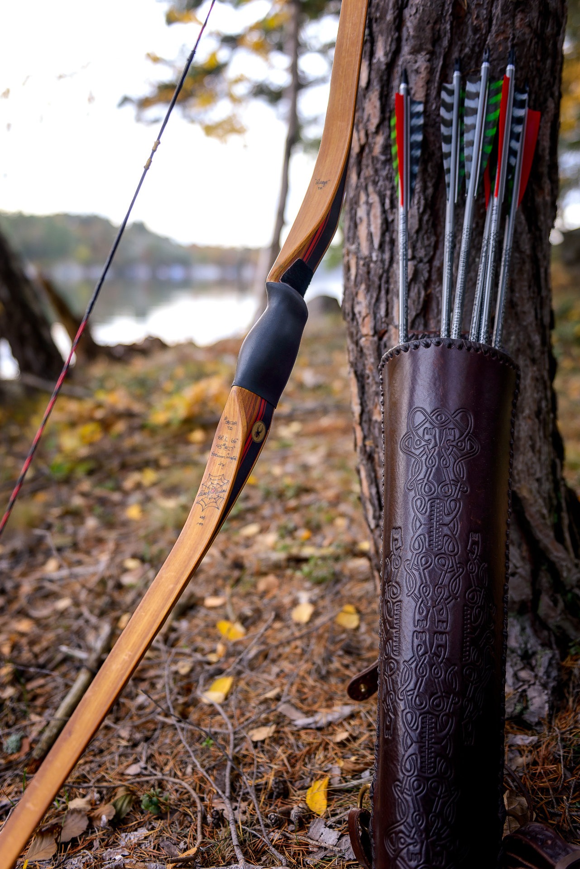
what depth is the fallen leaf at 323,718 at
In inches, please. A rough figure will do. 26 inches
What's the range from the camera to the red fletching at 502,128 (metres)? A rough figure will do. 0.57 metres
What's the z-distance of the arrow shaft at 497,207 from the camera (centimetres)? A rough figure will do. 58 centimetres
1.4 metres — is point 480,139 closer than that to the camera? yes
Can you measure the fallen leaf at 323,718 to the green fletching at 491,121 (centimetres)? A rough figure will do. 62 centimetres
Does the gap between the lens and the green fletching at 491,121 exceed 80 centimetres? no
